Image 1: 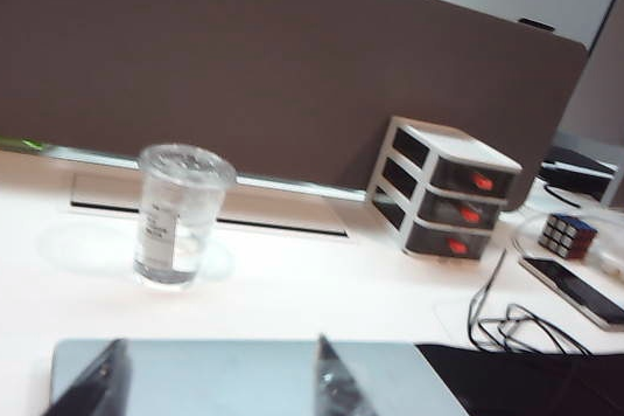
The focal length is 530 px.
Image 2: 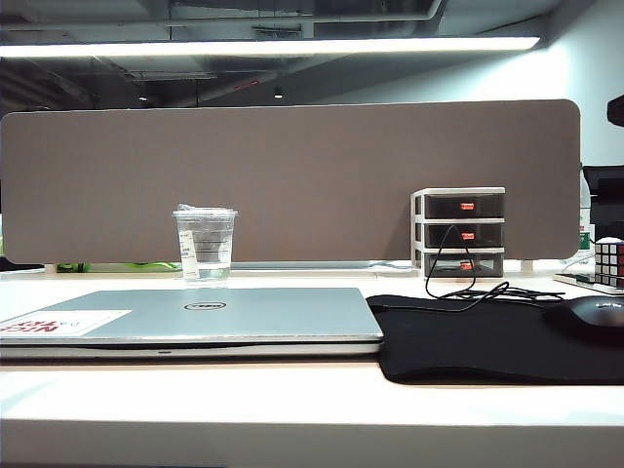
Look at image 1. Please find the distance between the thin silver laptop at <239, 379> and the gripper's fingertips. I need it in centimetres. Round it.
About 34 centimeters
